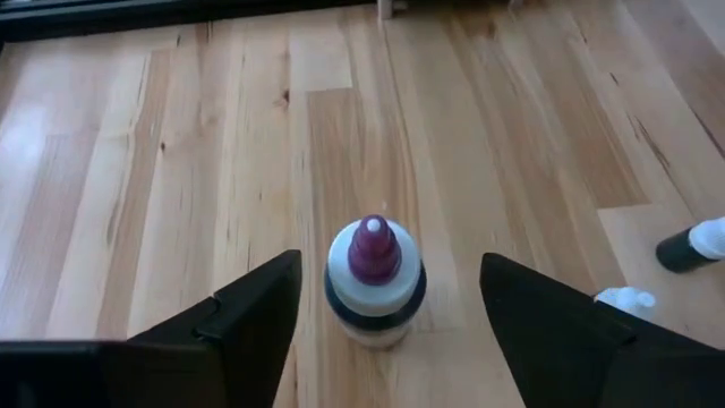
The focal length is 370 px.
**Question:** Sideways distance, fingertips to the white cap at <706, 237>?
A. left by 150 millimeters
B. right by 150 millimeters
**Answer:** B

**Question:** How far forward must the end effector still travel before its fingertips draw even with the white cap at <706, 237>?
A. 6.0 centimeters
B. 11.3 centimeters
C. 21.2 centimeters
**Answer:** A

